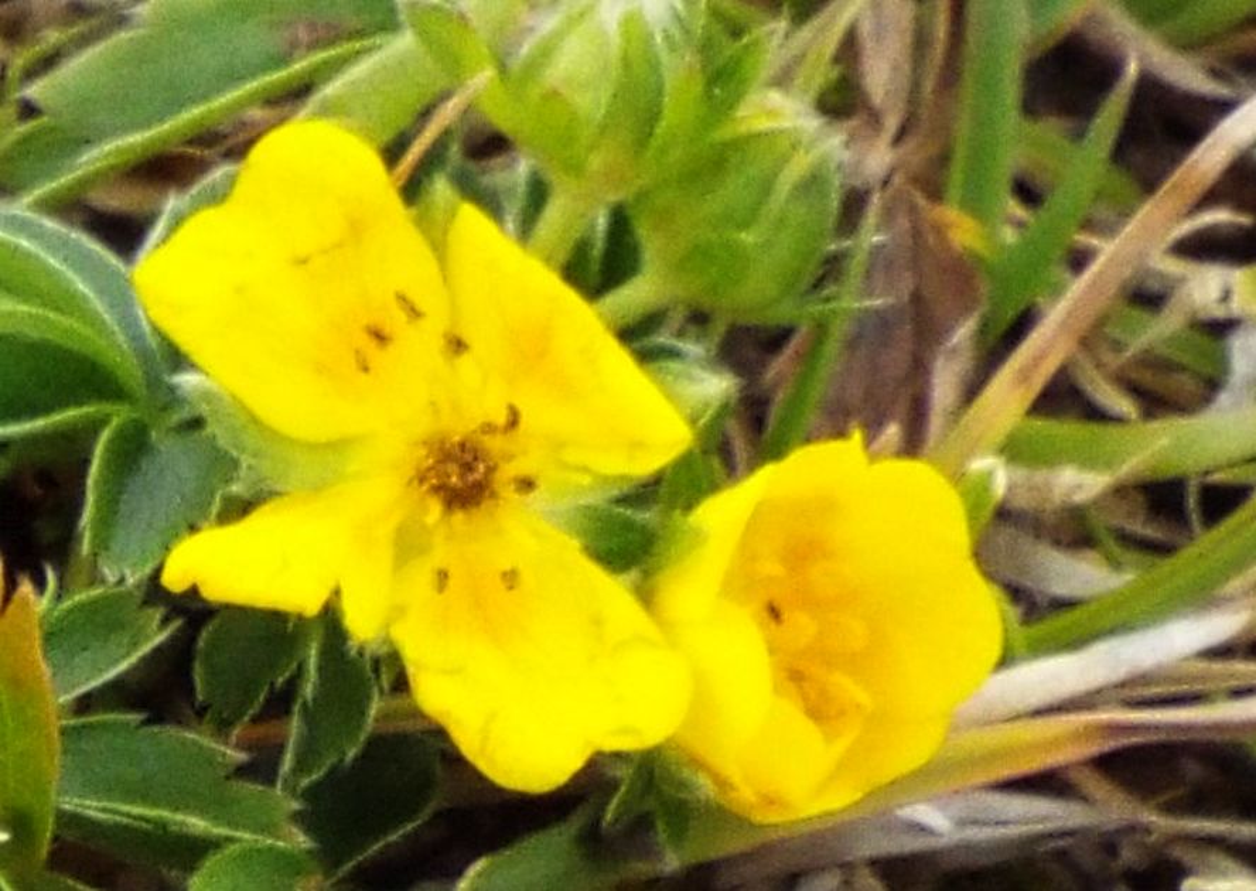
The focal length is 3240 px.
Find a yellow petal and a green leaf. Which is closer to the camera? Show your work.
Yellow petal: at (304, 289), depth ~ 10.0 cm
Green leaf: at (1055, 219), depth ~ 12.3 cm
Compare the depths: 10.0 < 12.3
Closer to the camera: yellow petal
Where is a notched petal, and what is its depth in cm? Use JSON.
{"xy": [533, 651], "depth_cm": 10.1}
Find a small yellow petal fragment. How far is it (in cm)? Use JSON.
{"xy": [283, 549], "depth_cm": 9.7}
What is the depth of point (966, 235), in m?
0.124
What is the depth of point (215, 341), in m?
0.097
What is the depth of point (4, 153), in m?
0.116
